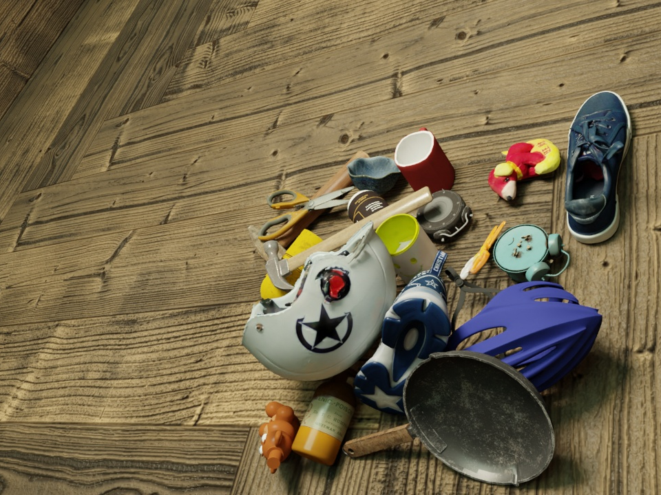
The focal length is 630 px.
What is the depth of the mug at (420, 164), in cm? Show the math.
Edge pixels: (414, 132), (449, 189)
True size parallel to the image plane ~ 12.6 cm
Size in pixels = sqrt((449 - 414)**2 + (189 - 132)**2) = 67 px
Distance = focal length * true size / size in pixels = 630 * 12.6 / 67 = 118.5 cm
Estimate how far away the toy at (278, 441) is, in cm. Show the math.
Edge pixels: (291, 408), (270, 472)
True size parallel to the image plane ~ 10.4 cm
Size in pixels = sqrt((291 - 270)**2 + (472 - 408)**2) = 67 px
Distance = focal length * true size / size in pixels = 630 * 10.4 / 67 = 97.8 cm
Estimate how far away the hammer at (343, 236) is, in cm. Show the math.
Edge pixels: (267, 257), (431, 200)
True size parallel to the image plane ~ 30.5 cm
Size in pixels = sqrt((431 - 267)**2 + (257 - 200)**2) = 174 px
Distance = focal length * true size / size in pixels = 630 * 30.5 / 174 = 110.4 cm
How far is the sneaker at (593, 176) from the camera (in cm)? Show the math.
Edge pixels: (605, 90), (589, 244)
True size parallel to the image plane ~ 24.3 cm
Size in pixels = sqrt((605 - 589)**2 + (244 - 90)**2) = 155 px
Distance = focal length * true size / size in pixels = 630 * 24.3 / 155 = 98.8 cm
